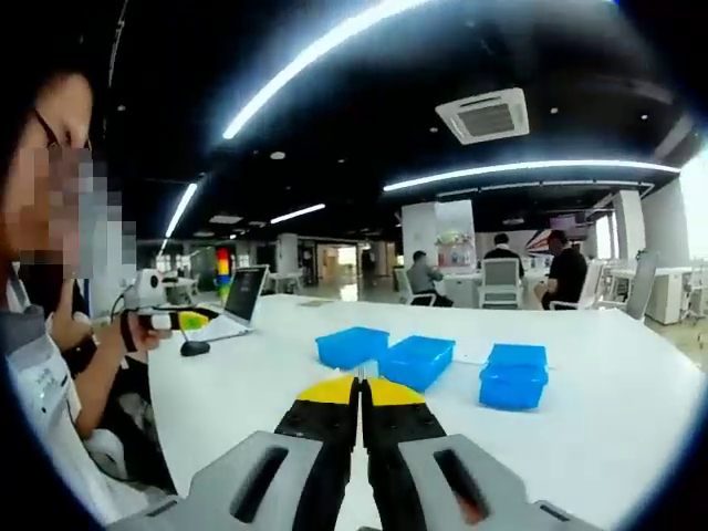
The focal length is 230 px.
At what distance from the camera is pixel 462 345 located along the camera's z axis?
1.929ft

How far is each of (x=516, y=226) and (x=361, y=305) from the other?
4.978m

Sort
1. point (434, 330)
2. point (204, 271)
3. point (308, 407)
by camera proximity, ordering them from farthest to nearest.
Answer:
point (204, 271) → point (434, 330) → point (308, 407)

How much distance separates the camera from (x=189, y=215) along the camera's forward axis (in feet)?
15.365

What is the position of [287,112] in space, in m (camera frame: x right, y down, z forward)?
(-0.815, -1.757, 2.132)

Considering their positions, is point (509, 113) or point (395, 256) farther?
point (395, 256)

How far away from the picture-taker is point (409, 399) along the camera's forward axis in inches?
3.27

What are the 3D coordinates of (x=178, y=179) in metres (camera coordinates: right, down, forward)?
(-3.314, -1.613, 3.121)

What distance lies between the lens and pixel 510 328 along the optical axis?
26.45 inches

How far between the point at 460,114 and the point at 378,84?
0.868 meters

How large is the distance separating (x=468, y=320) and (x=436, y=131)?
257.1cm

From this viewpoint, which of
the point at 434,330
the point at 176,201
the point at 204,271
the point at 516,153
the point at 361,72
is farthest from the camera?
the point at 204,271

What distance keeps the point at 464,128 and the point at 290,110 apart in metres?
1.946

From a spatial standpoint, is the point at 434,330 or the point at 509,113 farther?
the point at 509,113

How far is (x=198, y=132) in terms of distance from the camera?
83.06 inches

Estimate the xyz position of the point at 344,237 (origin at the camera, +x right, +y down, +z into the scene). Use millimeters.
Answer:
(-309, -644, 4949)

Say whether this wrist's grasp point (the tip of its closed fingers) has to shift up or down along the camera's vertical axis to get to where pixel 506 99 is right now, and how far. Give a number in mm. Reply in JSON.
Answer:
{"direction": "up", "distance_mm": 1615}

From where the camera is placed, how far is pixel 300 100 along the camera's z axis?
195.6 cm

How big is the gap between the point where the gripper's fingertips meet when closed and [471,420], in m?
0.276

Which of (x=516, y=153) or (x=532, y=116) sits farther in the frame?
(x=516, y=153)

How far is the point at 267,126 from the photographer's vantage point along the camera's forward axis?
2341 mm

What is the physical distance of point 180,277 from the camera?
4602 mm

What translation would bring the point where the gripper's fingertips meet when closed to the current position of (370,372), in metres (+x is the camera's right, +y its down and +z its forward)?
(0.013, 0.178, 0.356)

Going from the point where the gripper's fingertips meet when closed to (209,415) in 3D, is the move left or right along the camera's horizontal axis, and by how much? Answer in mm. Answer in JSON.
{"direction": "left", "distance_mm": 264}

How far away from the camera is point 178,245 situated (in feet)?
15.533

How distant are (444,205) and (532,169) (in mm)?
1961

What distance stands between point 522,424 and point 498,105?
8.108 feet
